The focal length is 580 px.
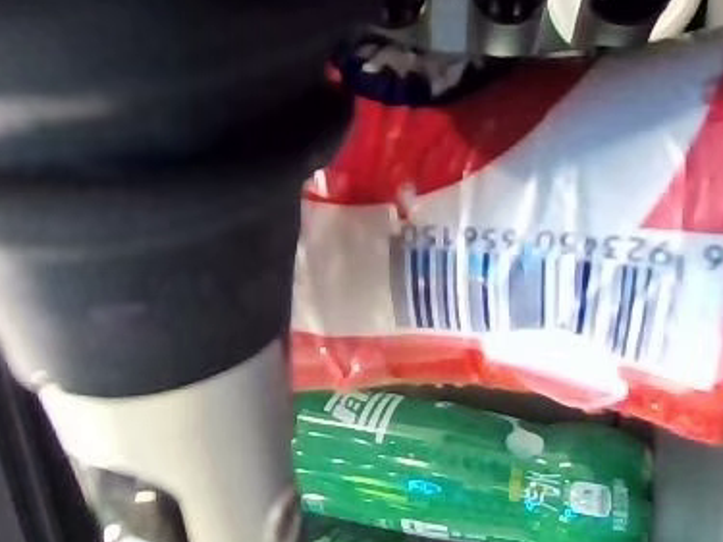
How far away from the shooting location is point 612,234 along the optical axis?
0.07 meters

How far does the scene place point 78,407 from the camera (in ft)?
0.23

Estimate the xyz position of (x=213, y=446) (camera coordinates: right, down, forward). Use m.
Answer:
(-0.018, 0.021, 0.074)

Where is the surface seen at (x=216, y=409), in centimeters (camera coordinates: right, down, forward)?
(-1.7, 1.6, 7.2)

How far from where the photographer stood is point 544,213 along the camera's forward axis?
3.10 inches

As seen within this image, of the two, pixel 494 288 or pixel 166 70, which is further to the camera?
pixel 494 288

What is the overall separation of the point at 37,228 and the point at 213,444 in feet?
0.11

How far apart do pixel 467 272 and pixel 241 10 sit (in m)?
0.05

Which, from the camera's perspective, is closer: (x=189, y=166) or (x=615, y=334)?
(x=189, y=166)

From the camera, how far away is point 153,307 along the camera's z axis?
62mm

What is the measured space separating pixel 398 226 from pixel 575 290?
27 millimetres

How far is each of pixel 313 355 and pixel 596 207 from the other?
0.162 ft

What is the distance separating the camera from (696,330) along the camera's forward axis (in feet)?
0.24

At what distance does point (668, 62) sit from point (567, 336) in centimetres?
4.0

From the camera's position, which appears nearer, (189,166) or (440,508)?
(189,166)

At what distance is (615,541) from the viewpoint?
0.24 m

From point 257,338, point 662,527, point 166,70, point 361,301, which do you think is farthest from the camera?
point 662,527

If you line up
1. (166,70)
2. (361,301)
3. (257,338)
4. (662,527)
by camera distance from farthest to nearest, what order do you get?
(662,527) > (361,301) > (257,338) > (166,70)

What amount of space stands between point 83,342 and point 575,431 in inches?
9.65

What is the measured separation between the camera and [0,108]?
4.9cm

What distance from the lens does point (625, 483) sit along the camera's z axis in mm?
242

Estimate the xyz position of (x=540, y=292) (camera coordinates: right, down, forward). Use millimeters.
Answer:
(25, 3, 80)

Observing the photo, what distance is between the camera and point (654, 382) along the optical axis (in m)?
0.08
